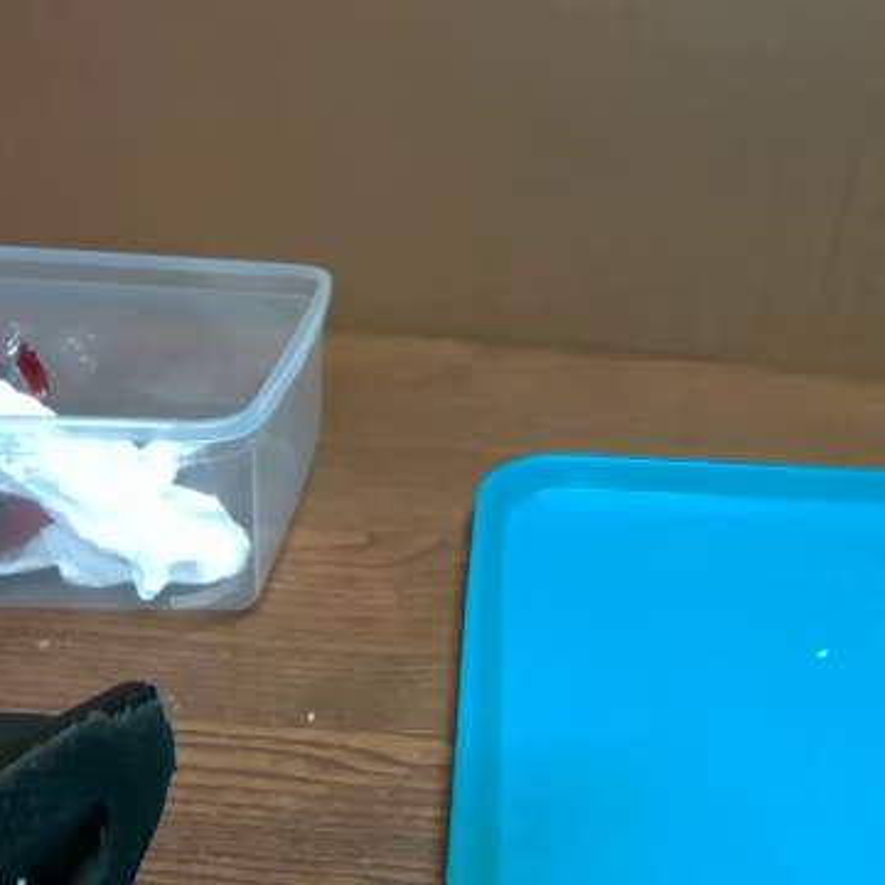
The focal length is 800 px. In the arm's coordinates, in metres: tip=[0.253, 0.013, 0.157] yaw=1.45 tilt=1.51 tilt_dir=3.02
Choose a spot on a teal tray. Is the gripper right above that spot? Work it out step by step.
Teal tray: pixel (733, 615)
Spot straight below the gripper: below the picture
Offset right in the picture ≈ 0.100 m
Offset up in the picture ≈ 0.213 m
Picture right, in the arm's axes = (cos(yaw), sin(yaw)) = (cos(1.45), sin(1.45)) = (0.121, 0.993)
Picture up, in the arm's axes = (-sin(yaw), cos(yaw)) = (-0.993, 0.121)
Move = offset right · picture right + offset up · picture up = 0.100 · (0.121, 0.993) + 0.213 · (-0.993, 0.121) = (-0.199, 0.125) m
Goal = tip + move = (0.253, 0.013) + (-0.199, 0.125) = (0.054, 0.138) m
Length of the move = √((-0.199)² + 0.125²) = 0.235 m
Lined up (within 0.02 m)? 0.235 ≥ 0.02, so no
